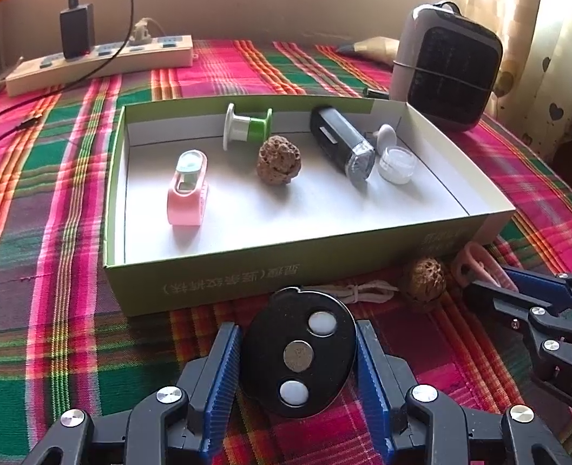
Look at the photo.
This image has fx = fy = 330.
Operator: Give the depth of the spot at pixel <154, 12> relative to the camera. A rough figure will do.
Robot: around 45 centimeters
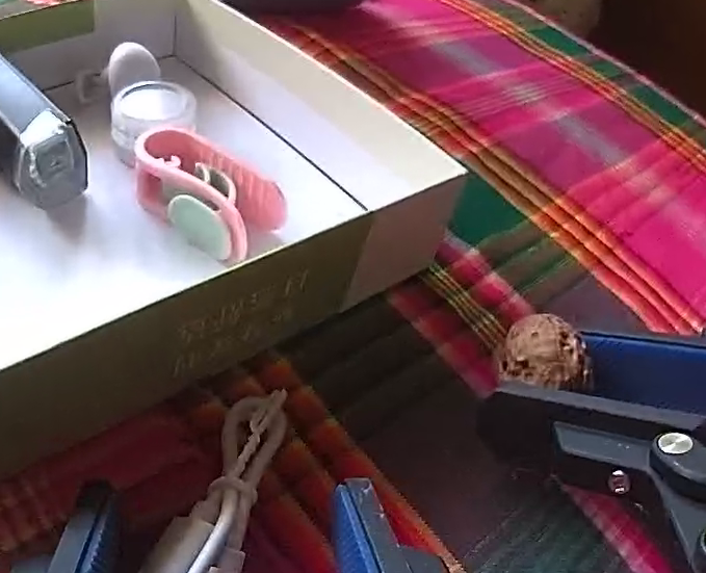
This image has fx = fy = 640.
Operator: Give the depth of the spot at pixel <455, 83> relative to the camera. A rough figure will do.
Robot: around 29 centimeters
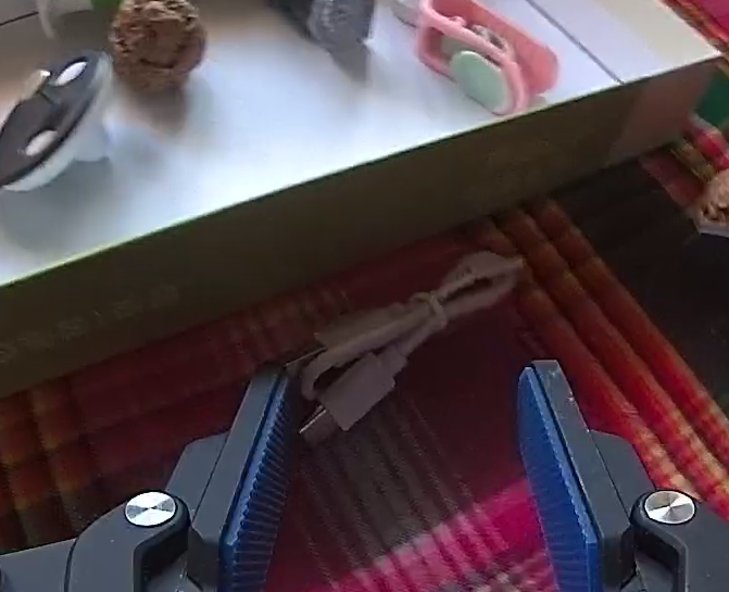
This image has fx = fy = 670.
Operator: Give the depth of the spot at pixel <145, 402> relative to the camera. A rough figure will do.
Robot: around 13 centimeters
